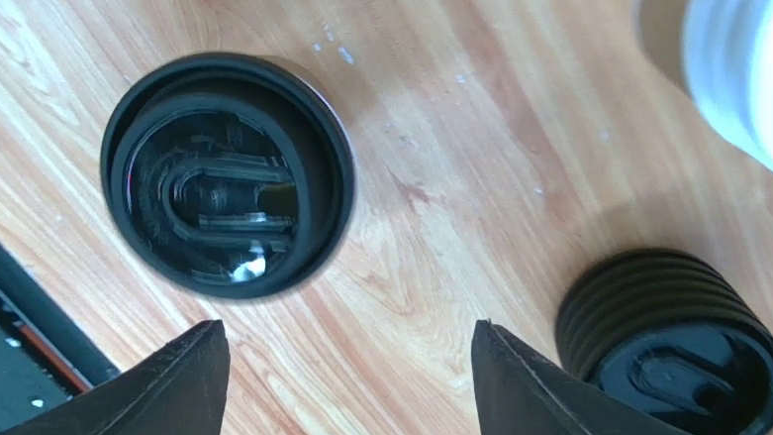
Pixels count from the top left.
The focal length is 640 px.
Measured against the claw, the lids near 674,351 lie right.
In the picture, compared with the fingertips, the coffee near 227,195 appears higher.
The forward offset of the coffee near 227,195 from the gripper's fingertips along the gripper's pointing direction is 6.9 cm.
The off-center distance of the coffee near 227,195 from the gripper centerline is 4.1 cm to the left.
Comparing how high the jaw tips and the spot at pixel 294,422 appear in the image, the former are higher.
